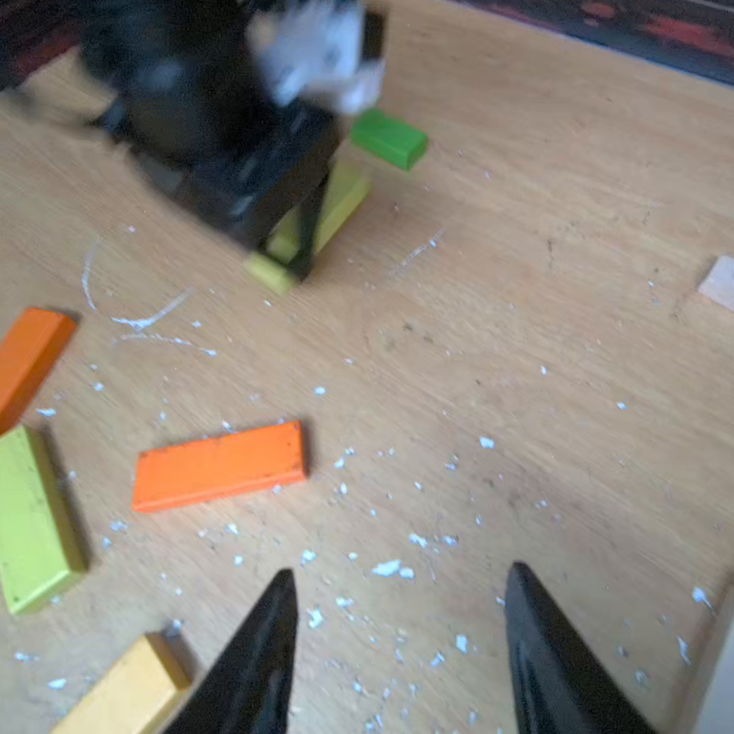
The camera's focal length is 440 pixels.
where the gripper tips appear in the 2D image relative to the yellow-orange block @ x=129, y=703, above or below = above
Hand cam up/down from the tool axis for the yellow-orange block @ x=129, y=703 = down
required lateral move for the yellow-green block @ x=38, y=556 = left
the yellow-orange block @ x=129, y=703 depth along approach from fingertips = 38mm
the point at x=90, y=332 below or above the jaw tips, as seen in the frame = above
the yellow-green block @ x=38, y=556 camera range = 214mm
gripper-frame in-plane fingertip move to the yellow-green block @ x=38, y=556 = left by 174mm, then down by 97mm
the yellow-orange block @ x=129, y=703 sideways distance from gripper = left by 111mm
